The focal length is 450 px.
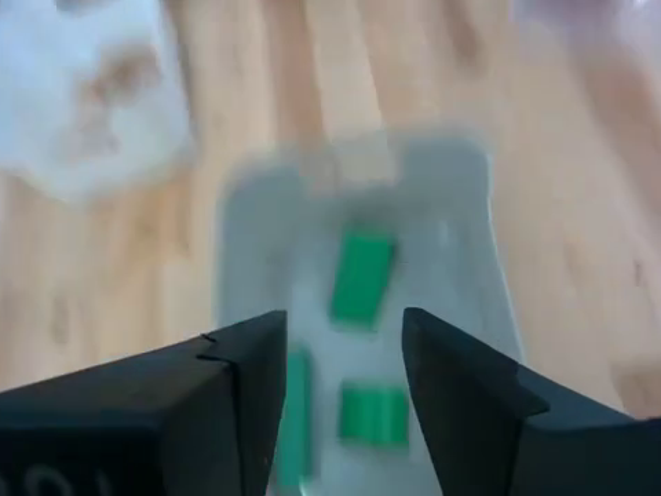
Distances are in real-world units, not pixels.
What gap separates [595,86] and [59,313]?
1.323 ft

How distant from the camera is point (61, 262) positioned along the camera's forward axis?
0.325m

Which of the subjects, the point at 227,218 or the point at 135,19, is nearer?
the point at 227,218

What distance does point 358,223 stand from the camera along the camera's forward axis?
29.2 cm

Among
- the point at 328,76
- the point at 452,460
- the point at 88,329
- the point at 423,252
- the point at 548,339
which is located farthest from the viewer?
the point at 328,76

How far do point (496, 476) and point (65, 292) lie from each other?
33.1 centimetres

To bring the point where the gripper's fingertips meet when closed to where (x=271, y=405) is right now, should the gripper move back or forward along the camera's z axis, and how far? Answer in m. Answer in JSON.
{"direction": "back", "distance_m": 0.027}

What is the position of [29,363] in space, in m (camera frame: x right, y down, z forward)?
(-0.211, 0.081, 0.297)

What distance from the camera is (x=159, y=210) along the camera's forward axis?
0.329 metres

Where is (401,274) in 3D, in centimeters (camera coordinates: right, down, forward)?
(4.3, 1.6, 27.6)

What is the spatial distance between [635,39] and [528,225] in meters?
0.161

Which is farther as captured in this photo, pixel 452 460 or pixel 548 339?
pixel 548 339

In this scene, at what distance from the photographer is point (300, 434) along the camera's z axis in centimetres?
24.3

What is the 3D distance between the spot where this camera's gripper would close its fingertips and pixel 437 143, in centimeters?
15.6

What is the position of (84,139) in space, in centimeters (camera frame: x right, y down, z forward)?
(-17.5, -7.7, 30.6)

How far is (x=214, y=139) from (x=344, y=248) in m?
0.151

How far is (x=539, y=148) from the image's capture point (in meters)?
0.297

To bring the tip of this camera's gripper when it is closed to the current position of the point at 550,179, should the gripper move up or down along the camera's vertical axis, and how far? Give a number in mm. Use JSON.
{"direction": "up", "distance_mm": 63}

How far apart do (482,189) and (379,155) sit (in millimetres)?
57

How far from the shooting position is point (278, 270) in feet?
0.942

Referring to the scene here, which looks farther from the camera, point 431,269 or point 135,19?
point 135,19

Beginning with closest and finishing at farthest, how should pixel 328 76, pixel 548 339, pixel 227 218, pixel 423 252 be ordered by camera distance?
pixel 227 218 → pixel 548 339 → pixel 423 252 → pixel 328 76

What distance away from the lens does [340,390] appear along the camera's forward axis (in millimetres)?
250

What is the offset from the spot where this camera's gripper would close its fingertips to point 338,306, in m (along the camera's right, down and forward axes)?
(0.001, 0.015, 0.157)

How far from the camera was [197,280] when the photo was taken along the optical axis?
301 millimetres

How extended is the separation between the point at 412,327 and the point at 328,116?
0.266m

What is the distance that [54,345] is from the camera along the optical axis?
29.9 cm
